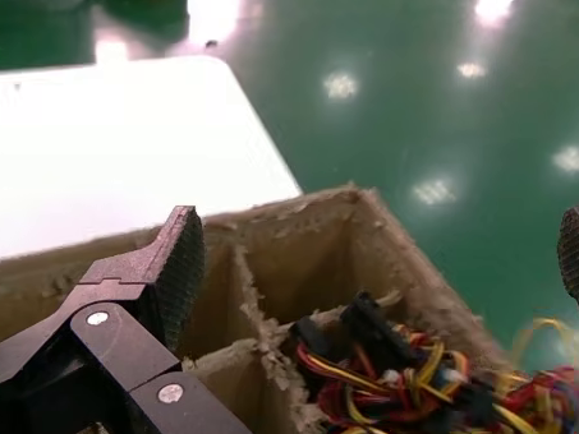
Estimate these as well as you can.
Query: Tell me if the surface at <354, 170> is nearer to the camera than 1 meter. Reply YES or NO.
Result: NO
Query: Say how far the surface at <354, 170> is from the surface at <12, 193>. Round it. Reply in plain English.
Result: The actual distance between the surface at <354, 170> and the surface at <12, 193> is close to 1.4 meters.
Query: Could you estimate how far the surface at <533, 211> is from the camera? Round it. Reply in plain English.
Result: Seen from the camera, the surface at <533, 211> lies at a depth of 1.9 meters.
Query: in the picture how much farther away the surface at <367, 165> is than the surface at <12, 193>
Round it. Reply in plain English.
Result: From the camera, the surface at <367, 165> is more distant than the surface at <12, 193> by 1.3 meters.
